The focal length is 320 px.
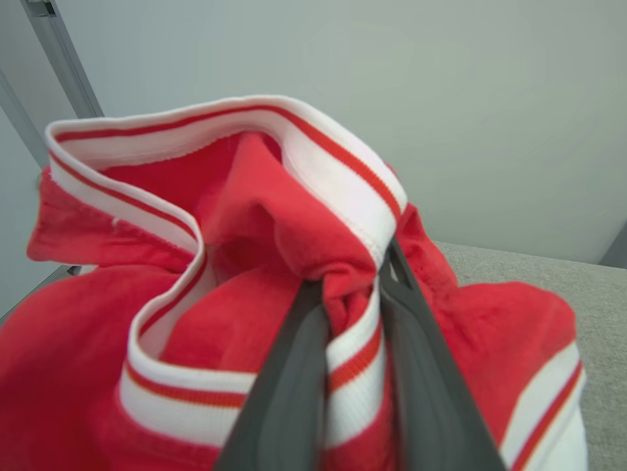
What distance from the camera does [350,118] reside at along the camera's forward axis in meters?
0.424

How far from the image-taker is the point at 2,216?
1.531 ft

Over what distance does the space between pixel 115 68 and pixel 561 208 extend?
0.698 metres

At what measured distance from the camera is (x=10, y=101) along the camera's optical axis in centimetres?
44.7

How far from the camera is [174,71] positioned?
0.454 meters

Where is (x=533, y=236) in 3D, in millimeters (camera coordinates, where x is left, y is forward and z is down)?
(-361, 481, 2)

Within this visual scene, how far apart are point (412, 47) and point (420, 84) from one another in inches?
1.72

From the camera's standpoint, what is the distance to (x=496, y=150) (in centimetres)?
39.7

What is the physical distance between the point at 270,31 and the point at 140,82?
22.3 cm

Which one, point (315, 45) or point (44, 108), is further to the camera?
point (44, 108)

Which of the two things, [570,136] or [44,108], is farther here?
[44,108]

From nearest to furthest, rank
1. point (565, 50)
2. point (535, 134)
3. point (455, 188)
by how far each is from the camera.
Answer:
point (565, 50) < point (535, 134) < point (455, 188)

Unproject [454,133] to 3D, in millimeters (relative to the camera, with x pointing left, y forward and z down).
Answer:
(-188, 399, -136)

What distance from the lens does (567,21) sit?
0.926ft

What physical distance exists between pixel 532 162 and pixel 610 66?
135mm

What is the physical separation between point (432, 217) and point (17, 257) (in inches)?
24.95

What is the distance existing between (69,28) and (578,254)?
0.866 m

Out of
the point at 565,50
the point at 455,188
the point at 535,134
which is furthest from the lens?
the point at 455,188

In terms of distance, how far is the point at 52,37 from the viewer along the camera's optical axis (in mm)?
465

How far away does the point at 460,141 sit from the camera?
1.324 feet

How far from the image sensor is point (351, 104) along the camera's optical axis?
41.2cm

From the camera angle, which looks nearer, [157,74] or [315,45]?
[315,45]

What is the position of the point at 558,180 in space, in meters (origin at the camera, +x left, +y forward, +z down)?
(-0.348, 0.406, -0.077)
